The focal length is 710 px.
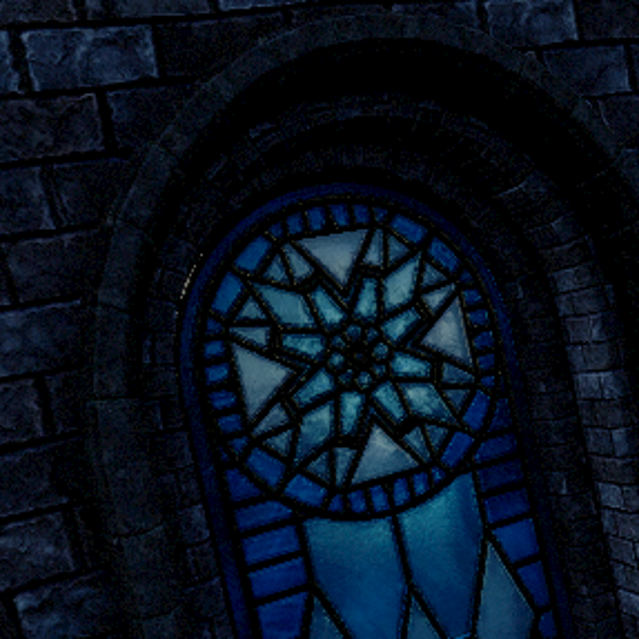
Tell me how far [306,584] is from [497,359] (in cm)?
112

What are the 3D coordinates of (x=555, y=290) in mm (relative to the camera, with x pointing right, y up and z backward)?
(838, 91, -2517)

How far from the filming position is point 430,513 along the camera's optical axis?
102 inches

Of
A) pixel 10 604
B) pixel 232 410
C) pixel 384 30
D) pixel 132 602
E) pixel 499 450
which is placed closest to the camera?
pixel 132 602

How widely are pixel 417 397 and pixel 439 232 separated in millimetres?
633

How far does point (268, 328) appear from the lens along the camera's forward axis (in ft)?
8.20

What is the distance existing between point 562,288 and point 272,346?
103 centimetres

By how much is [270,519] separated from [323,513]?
0.19 m

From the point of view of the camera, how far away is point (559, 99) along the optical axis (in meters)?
2.14

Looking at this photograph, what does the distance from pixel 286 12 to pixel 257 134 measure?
1.38 feet

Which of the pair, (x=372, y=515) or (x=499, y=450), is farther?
(x=499, y=450)

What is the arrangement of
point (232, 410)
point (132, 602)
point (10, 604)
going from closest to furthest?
point (132, 602) → point (10, 604) → point (232, 410)

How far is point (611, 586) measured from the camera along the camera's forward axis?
2.65 m

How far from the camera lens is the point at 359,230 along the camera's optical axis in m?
2.64

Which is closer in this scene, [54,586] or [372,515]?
[54,586]

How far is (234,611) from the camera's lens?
2.34m

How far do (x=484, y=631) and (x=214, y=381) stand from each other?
1.39 metres

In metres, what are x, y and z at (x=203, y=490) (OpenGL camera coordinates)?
(-0.39, -0.59, -2.36)

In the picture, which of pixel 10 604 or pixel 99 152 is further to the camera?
pixel 99 152

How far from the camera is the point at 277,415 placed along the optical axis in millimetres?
2469

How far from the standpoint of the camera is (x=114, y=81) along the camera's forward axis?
205 centimetres

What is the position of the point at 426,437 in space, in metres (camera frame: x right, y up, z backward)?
(0.40, -0.45, -2.62)

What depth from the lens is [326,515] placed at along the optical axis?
2.47 metres
